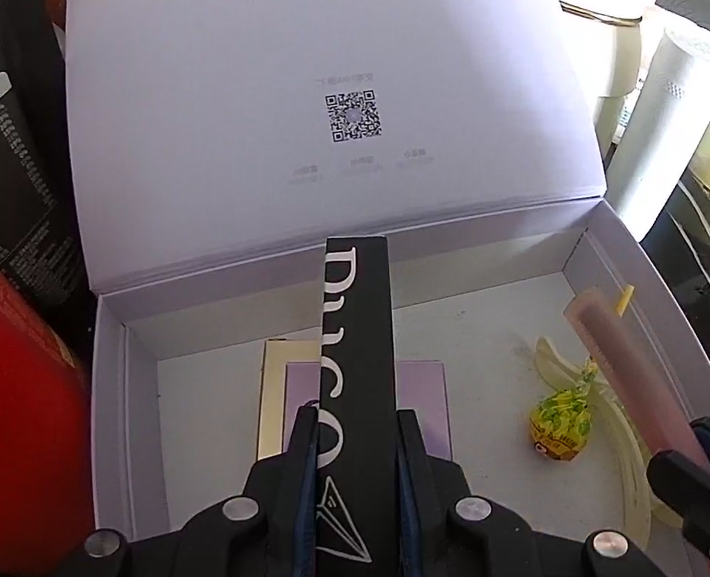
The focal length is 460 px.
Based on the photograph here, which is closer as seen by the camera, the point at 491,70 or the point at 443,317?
the point at 491,70

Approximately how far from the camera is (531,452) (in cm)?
17.3

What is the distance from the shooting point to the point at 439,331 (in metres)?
0.206

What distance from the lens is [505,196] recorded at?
17.4cm

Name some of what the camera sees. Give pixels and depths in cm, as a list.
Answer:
- pink bar (628, 366): 12.7 cm
- long black box (356, 366): 11.1 cm
- open lilac gift box (132, 396): 16.0 cm
- purple-and-gold flat box (428, 396): 13.5 cm
- cream hair clip (636, 470): 15.0 cm
- yellow lollipop (562, 422): 15.7 cm

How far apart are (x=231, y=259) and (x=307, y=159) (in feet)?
0.150

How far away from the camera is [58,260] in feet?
0.576

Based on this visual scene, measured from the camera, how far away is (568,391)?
0.167 metres

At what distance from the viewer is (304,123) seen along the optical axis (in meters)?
0.159

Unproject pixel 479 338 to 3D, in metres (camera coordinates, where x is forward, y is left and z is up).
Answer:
(0.204, -0.058, -0.023)

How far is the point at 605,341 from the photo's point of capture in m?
0.133

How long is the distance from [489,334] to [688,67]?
0.164m

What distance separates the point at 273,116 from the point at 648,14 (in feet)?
0.982

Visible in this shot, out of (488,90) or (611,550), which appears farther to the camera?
(488,90)

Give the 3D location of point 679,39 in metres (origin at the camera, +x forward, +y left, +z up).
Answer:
(0.155, -0.158, 0.123)

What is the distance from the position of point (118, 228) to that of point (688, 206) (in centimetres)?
35.8

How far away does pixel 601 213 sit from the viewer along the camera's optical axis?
0.185m

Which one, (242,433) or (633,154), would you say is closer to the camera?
(242,433)
